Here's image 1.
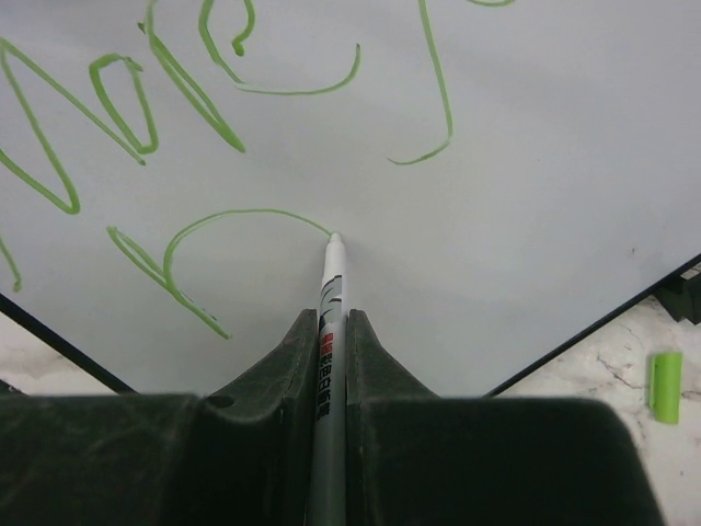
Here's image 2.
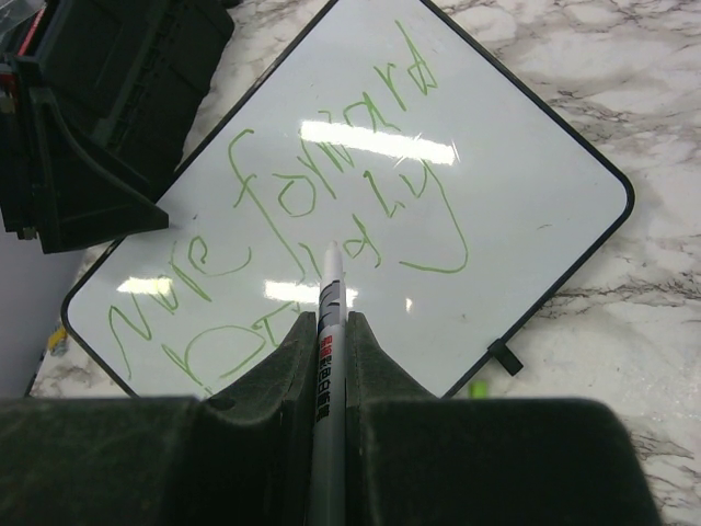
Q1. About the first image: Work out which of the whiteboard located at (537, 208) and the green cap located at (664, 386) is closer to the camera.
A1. The whiteboard

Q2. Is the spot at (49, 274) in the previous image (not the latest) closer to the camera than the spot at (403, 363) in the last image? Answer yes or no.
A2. Yes

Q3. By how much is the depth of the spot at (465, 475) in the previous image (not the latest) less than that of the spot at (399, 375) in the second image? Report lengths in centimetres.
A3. 5.9 centimeters

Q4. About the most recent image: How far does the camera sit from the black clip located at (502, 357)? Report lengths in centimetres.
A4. ~34.5 centimeters

